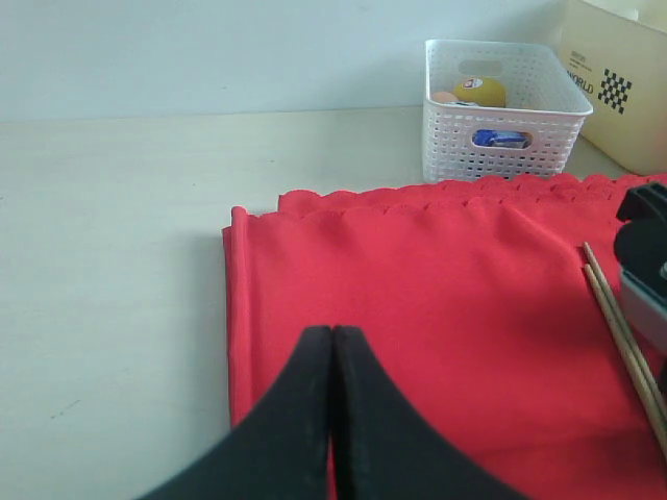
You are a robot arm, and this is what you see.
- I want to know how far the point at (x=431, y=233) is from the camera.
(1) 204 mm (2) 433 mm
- 2
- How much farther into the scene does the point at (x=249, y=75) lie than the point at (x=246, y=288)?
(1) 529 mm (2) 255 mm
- 2
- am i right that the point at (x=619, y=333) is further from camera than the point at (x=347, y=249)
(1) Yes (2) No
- 2
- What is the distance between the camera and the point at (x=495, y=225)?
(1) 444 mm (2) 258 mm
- 1
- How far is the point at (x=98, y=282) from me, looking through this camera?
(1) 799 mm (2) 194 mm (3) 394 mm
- 3
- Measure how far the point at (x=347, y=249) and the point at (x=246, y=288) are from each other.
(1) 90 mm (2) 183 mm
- 1
